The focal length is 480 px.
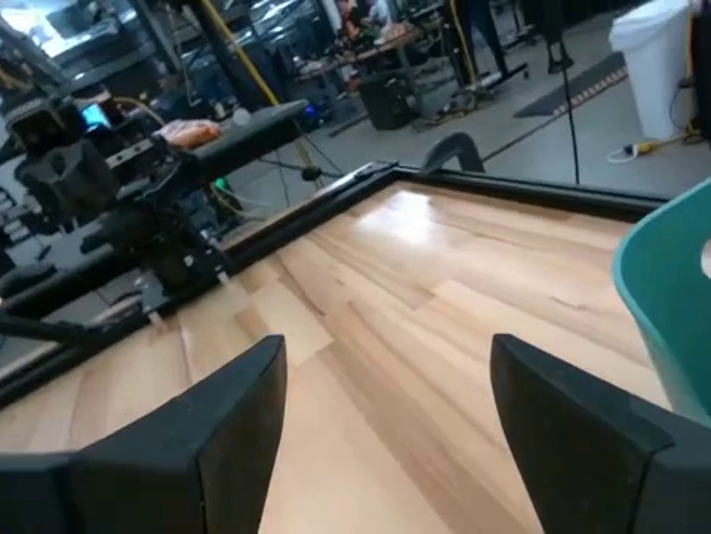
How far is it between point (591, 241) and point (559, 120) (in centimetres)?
321.9

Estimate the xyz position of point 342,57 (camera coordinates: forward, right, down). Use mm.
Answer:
(4461, -118, -1949)

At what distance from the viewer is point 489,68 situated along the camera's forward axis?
4.768m

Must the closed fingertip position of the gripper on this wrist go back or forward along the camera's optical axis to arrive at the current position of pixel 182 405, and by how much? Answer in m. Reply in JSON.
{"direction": "back", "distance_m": 0.039}

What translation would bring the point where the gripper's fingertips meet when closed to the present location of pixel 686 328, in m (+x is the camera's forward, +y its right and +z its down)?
(0.083, 0.124, 0.006)

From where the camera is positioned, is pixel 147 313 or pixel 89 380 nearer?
pixel 89 380

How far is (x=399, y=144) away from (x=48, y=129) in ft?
12.525

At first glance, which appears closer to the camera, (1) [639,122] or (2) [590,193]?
(2) [590,193]

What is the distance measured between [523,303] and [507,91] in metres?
4.643

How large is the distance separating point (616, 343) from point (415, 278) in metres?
0.205

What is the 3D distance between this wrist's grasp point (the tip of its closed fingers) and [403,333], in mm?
289

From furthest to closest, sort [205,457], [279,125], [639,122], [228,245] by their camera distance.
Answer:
1. [639,122]
2. [279,125]
3. [228,245]
4. [205,457]

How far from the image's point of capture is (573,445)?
7.5 centimetres

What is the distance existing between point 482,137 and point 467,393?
11.716 feet

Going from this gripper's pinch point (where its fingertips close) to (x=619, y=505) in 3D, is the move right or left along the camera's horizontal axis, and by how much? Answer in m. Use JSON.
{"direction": "right", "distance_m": 0.027}

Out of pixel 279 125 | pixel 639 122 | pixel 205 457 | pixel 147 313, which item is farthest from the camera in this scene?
pixel 639 122

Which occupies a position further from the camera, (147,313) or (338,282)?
(147,313)

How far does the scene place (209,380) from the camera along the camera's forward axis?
0.265 feet

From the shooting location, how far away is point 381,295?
18.26 inches

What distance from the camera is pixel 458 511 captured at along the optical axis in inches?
9.46

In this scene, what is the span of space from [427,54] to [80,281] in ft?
14.192

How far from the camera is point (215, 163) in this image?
3.168ft

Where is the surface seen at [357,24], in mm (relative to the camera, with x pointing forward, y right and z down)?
(4339, 19, -2192)

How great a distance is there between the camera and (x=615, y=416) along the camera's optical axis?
68 millimetres

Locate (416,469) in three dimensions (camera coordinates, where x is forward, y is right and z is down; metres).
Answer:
(0.272, 0.035, 0.115)

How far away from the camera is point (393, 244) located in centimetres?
55.6

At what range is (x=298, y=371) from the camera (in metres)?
0.411
